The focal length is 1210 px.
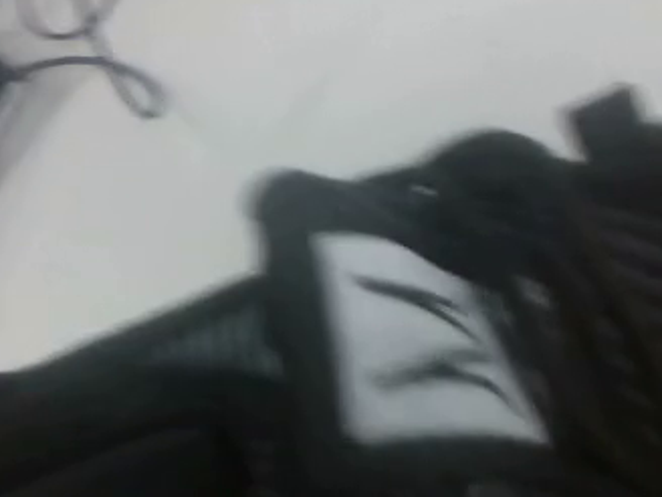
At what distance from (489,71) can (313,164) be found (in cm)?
9.3

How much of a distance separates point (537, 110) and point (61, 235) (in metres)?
0.28

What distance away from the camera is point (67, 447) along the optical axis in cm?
20.0

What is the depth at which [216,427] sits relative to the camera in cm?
20.0

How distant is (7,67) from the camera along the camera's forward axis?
72.3 centimetres

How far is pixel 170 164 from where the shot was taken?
2.109 ft

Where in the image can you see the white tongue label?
[416,350]

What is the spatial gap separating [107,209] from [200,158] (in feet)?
0.21

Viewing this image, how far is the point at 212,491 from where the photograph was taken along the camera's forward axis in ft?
0.65

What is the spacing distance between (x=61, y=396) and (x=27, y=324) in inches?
18.32

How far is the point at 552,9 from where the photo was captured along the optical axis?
549mm

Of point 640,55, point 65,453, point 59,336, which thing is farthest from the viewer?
point 59,336

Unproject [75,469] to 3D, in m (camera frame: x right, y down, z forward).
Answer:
(-0.043, 0.037, 0.198)

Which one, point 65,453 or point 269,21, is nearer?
point 65,453

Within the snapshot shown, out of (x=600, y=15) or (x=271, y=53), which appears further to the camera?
(x=271, y=53)

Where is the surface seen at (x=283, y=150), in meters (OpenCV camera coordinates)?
(-0.023, -0.048, 0.602)

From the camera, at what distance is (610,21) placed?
0.53 meters

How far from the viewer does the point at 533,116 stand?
1.740ft
